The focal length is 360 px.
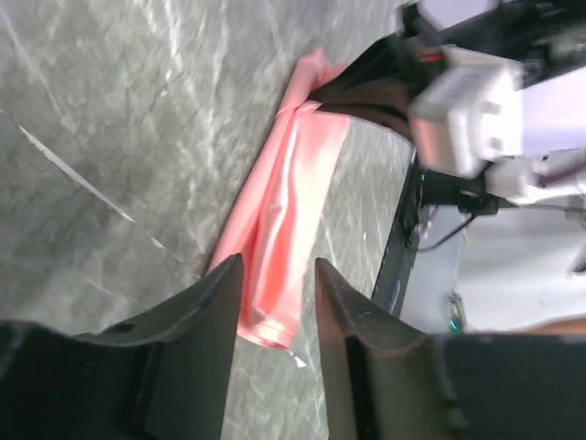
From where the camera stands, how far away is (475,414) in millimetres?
29

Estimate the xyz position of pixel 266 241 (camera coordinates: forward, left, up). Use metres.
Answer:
(0.253, 0.017, -0.014)

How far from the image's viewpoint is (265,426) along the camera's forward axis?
293mm

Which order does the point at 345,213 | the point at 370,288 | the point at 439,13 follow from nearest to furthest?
the point at 345,213
the point at 370,288
the point at 439,13

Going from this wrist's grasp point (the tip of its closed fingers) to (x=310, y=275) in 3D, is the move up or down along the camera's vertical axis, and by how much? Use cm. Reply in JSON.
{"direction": "down", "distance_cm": 3.3}

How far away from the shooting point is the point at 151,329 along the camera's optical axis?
2.87 inches

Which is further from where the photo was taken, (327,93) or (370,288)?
(370,288)

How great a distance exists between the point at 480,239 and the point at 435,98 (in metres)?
1.315

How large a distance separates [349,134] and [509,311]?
4.994 ft

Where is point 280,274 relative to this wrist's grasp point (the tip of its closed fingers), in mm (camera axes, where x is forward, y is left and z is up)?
(115, 2, -21)

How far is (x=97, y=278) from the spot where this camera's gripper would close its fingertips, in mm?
93

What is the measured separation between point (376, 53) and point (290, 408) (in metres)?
0.307

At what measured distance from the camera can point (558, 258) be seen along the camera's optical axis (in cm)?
123.4

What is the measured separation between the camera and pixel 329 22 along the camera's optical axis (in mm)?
351

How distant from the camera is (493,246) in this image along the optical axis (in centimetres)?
132.1

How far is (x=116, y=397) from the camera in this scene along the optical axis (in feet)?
0.157

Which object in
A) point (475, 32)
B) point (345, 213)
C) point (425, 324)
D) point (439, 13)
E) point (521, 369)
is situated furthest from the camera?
point (425, 324)

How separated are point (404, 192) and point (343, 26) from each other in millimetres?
277

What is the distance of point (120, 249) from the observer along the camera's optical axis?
0.183m

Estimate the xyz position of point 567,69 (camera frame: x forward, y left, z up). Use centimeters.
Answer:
(22.1, -17.2, 9.5)

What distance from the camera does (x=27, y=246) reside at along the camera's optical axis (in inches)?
5.87

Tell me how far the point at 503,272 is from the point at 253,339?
143.2cm

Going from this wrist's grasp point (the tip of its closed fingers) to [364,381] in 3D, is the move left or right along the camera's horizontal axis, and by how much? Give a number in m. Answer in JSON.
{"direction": "right", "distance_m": 0.016}

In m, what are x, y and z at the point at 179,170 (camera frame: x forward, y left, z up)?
(0.212, 0.066, 0.030)

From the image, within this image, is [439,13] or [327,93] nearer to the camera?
[327,93]

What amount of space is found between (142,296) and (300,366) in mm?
190

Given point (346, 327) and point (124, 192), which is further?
point (124, 192)
